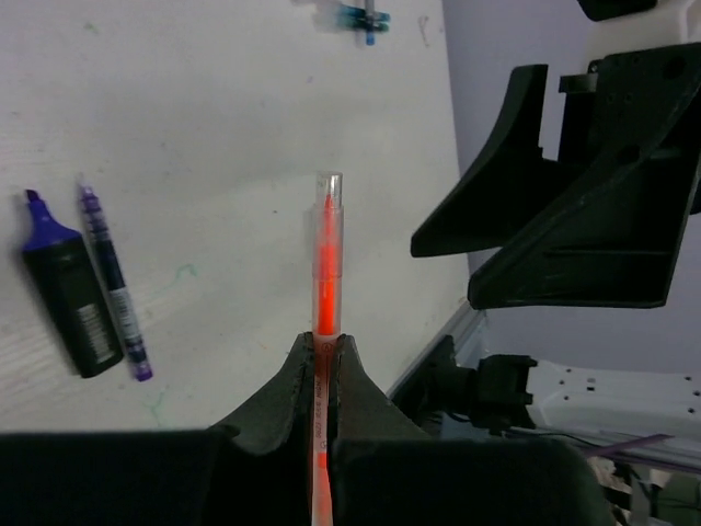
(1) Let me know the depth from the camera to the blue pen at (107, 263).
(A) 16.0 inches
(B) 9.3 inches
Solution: B
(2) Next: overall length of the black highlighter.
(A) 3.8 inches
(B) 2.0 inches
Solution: A
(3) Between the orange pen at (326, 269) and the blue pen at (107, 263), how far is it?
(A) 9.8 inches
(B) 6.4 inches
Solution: B
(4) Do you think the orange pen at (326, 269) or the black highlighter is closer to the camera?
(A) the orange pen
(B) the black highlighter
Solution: A
